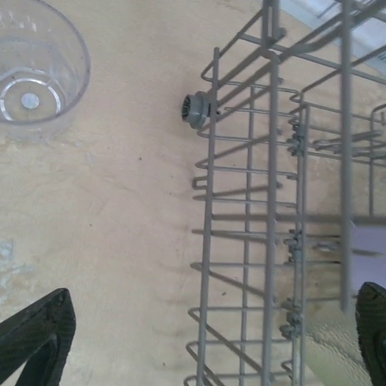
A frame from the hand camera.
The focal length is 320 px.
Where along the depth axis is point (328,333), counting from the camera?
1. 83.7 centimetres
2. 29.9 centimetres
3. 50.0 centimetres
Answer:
2. 29.9 centimetres
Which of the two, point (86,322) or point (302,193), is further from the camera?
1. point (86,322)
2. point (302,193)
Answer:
2. point (302,193)
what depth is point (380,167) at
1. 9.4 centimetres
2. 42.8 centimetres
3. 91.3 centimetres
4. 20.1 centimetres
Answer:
2. 42.8 centimetres
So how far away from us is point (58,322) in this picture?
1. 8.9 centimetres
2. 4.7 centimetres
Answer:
1. 8.9 centimetres
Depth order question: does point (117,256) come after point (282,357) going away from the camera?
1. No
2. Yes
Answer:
1. No
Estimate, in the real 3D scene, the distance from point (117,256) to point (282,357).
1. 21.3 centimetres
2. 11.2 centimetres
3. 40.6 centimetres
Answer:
1. 21.3 centimetres
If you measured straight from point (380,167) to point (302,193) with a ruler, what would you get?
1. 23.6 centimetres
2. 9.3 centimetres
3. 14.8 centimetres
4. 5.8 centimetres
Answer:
3. 14.8 centimetres
